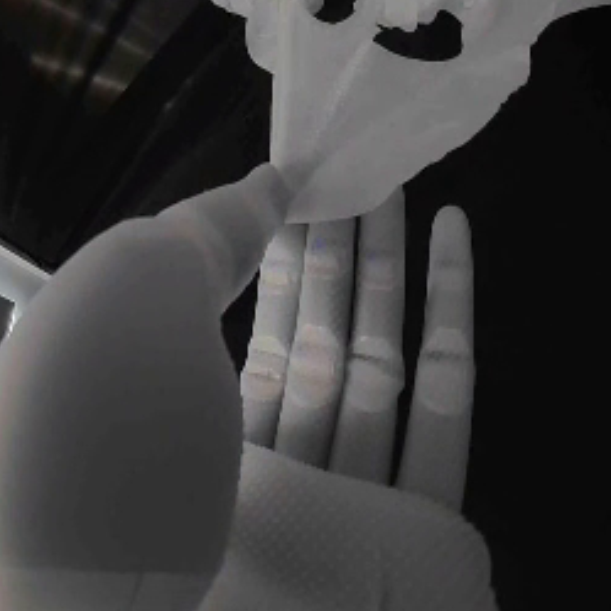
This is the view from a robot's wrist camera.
Query: Work out how far the surface at <133, 38> is from the surface at <119, 55>.
[a] 111 mm
[b] 69 mm
Result: [b] 69 mm
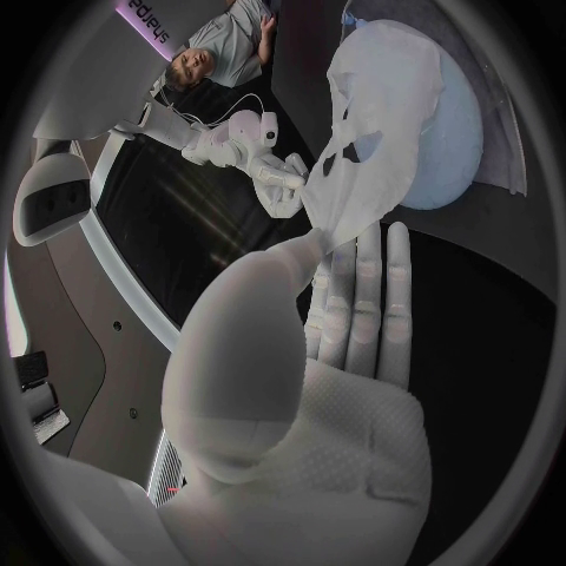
Query: Work out how far the surface at <238, 218> is from the surface at <216, 210>.
[a] 176 mm
[b] 23 mm
[c] 45 mm
[d] 89 mm
Result: [a] 176 mm
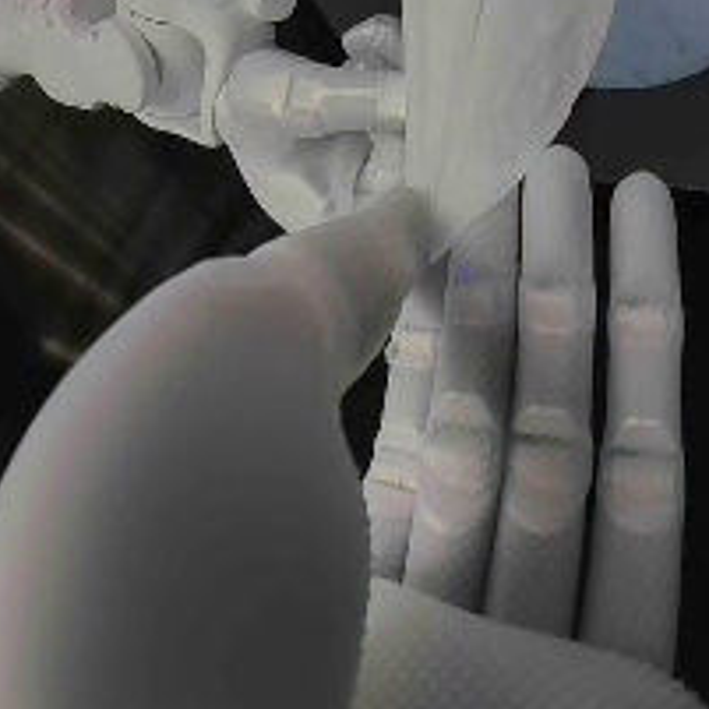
Query: Work out how far the surface at <58, 178> is from the surface at <8, 262>.
[a] 210 mm
[b] 119 mm
[c] 38 mm
[d] 68 mm
Result: [a] 210 mm
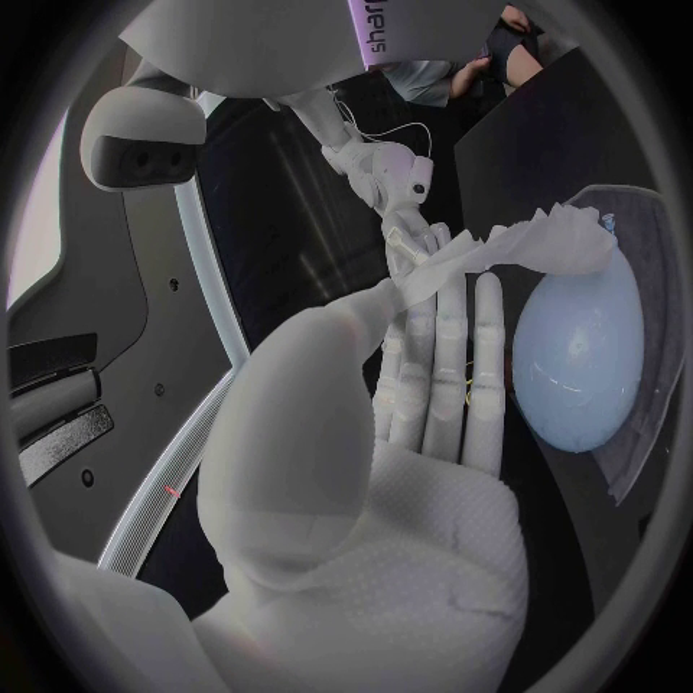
Query: Work out how far the surface at <243, 264> is from the surface at <212, 363>.
[a] 1198 mm
[b] 587 mm
[c] 141 mm
[d] 287 mm
Result: [b] 587 mm
